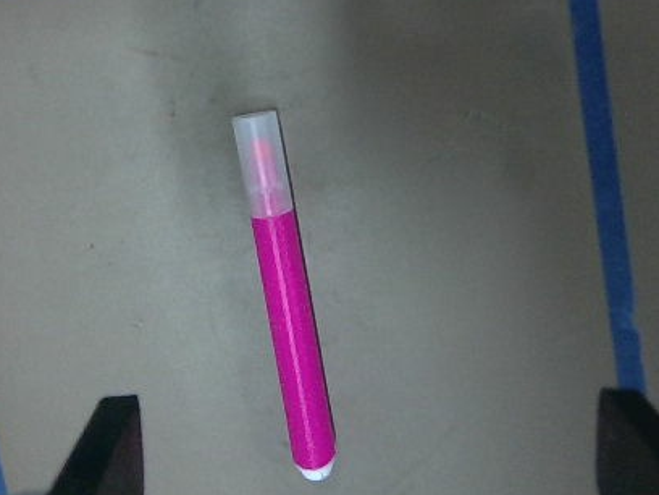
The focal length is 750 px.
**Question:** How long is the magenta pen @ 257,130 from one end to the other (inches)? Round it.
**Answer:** 5 inches

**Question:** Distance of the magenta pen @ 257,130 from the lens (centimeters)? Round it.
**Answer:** 26 centimeters

